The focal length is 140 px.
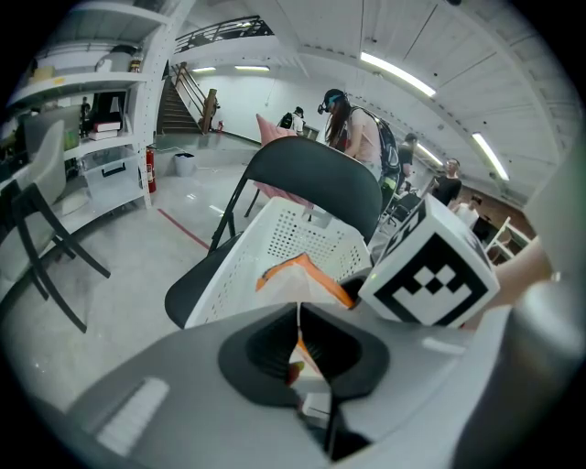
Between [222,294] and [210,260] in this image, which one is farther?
[210,260]

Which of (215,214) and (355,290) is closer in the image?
(355,290)

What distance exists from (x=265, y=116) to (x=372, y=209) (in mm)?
4602

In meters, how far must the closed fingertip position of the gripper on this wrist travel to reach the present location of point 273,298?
0.050

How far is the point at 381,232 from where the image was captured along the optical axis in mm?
2477

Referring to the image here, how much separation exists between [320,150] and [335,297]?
39.9cm

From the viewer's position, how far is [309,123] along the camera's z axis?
10.424ft

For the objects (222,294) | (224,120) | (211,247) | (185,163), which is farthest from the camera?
(224,120)

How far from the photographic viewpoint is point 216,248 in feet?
1.373

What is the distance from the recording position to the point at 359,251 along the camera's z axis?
32.5cm

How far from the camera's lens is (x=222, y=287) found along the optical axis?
0.490ft

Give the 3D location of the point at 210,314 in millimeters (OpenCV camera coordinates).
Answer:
(-94, 88, 122)

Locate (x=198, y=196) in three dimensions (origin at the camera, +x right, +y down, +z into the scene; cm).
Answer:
(-102.9, -38.7, 123.1)

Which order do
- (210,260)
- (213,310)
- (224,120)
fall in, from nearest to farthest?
1. (213,310)
2. (210,260)
3. (224,120)

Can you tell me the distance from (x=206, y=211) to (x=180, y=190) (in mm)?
488

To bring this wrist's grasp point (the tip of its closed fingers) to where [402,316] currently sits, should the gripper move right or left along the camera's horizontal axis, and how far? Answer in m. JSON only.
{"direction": "right", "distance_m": 0.055}

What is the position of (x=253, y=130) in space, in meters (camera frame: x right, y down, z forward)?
(-1.350, -3.166, 3.548)

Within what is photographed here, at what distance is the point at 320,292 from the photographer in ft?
0.486

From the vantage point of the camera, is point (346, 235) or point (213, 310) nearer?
point (213, 310)

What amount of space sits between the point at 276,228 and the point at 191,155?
1.914m

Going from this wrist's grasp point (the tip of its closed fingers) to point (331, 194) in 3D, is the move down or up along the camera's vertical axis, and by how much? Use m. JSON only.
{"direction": "up", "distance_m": 0.169}

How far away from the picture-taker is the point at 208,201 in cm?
123.0

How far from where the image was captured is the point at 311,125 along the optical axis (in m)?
3.187

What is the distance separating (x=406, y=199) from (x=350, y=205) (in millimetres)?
2997

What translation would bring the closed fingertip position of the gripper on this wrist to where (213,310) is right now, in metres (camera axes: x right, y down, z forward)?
(-0.104, 0.036, 0.022)

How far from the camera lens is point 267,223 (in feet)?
1.188

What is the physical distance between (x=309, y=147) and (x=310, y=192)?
0.461ft
